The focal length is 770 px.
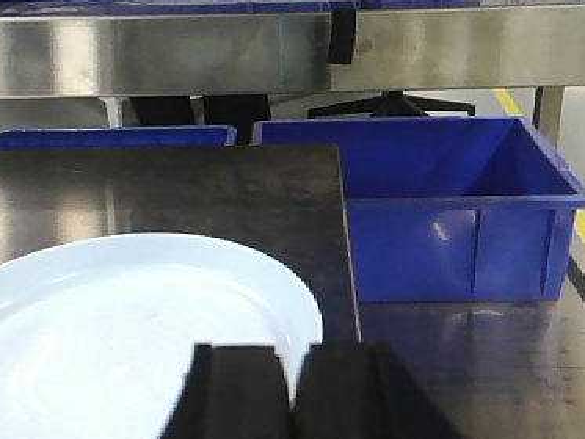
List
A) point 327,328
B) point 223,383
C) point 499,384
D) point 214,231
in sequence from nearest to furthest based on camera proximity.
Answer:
point 223,383 < point 327,328 < point 214,231 < point 499,384

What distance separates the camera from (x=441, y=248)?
1088 mm

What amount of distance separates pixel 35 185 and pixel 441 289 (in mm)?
708

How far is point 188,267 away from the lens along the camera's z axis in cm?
41.3

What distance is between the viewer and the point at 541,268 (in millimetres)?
1092

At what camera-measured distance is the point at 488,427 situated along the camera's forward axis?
3.016 ft

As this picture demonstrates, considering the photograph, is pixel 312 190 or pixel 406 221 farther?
pixel 406 221

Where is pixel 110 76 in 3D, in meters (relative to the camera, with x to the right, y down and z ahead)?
(-0.133, -0.105, 0.563)

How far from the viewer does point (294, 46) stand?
55.0 cm

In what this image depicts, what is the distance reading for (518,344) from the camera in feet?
3.454

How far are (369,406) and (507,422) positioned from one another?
2.901 feet

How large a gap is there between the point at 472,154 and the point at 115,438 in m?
1.046

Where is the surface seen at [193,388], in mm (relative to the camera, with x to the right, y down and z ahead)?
(-13, 22, 105)

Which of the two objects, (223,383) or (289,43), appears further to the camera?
(289,43)

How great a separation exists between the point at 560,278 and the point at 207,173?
708 mm

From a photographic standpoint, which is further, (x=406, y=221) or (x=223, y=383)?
(x=406, y=221)

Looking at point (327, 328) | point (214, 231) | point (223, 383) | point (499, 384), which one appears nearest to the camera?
point (223, 383)

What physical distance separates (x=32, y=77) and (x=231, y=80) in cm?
14.6

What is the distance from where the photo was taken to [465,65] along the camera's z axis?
0.554m

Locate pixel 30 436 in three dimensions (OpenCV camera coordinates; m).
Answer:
(-0.105, 0.087, 0.318)

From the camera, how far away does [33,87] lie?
570 mm

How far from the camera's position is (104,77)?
0.564 meters

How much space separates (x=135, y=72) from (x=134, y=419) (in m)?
0.307
